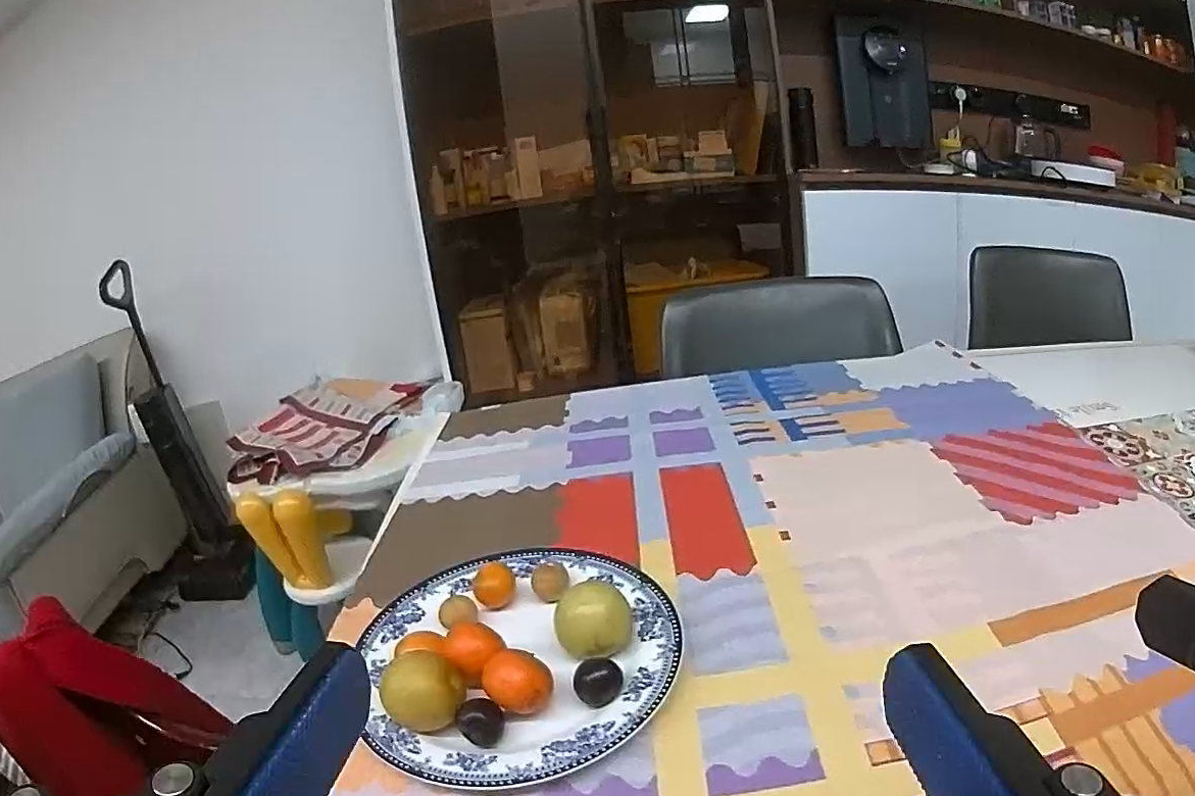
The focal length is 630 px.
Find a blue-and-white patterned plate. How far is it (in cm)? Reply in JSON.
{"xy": [545, 746], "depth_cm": 31.1}
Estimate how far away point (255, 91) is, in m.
1.331
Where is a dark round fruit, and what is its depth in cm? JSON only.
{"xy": [596, 681], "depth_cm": 33.5}
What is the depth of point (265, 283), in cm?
158.3
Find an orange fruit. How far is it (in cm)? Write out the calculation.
Position in the image: (517, 681)
Endpoints: (490, 658), (545, 704)
Apparent size = √((545 − 490)² + (704 − 658)²) = 72 px
Physical size ≈ 3.9 cm
Depth = focal length × physical size ÷ apparent size = 630 × 3.9 ÷ 72 = 34.1 cm
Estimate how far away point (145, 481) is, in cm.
160.7
